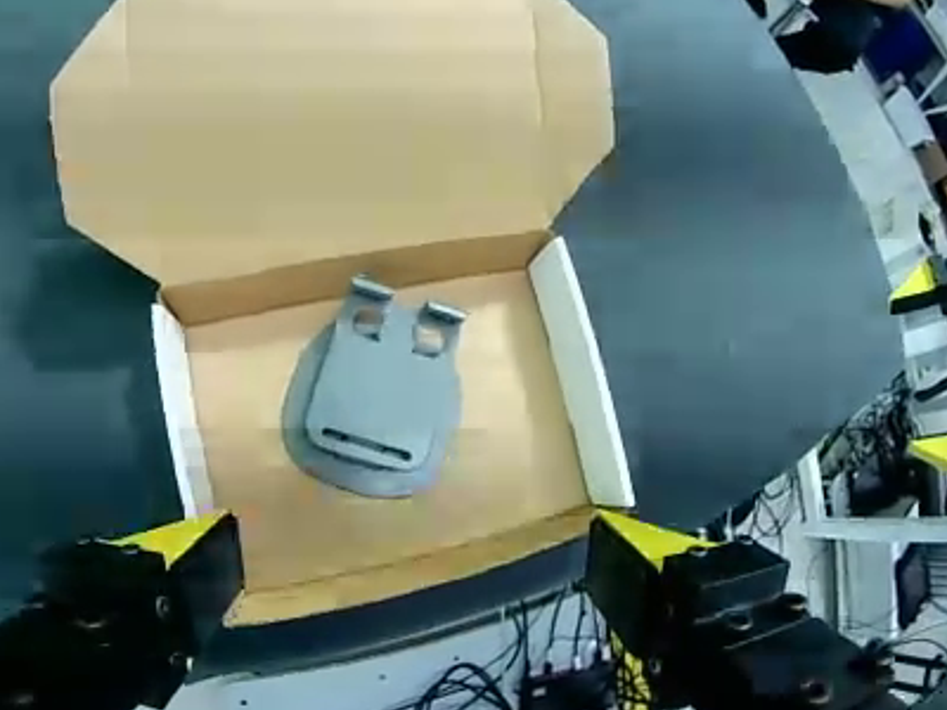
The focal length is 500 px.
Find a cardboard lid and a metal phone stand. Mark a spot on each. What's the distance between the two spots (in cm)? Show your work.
Cardboard lid: at (327, 93), depth ≈ 19.3 cm
Metal phone stand: at (375, 405), depth ≈ 22.2 cm
Offset in the image plane ≈ 13.6 cm
Depth offset = 22.2 - 19.3 = 2.9 cm
Straight-line distance = √(offset in the image plane² + depth offset²) = √(13.6² + 2.9²) = 13.9 cm
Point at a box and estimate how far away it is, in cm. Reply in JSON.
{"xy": [581, 405], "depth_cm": 24.2}
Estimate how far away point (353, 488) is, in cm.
22.6
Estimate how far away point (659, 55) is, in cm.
35.1
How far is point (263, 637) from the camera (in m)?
0.208
